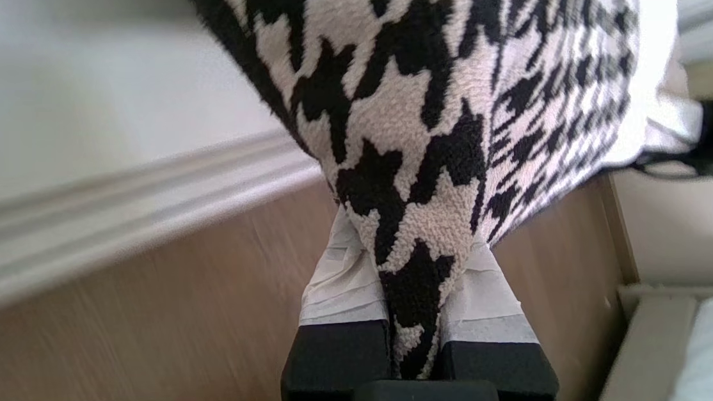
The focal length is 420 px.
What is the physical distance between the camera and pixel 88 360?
1.673 ft

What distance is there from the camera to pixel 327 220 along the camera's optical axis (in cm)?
82.2

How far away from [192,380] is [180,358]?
0.038 metres

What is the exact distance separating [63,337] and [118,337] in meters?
0.060

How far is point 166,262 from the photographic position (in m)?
0.597

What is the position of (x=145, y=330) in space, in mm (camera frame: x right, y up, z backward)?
(-286, -176, -561)

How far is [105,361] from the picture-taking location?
52.3 cm

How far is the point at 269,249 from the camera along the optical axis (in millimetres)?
721

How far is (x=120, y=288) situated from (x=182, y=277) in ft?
0.274

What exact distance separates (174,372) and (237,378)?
0.324 feet

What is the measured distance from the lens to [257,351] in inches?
26.35

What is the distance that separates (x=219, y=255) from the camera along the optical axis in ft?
2.148

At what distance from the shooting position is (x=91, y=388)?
506 mm

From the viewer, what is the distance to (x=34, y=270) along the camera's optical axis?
1.433ft

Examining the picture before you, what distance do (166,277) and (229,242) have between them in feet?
0.361

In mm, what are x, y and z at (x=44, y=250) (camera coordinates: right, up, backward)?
(-337, -54, -446)

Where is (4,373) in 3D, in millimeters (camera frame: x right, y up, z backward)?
(-389, -191, -456)
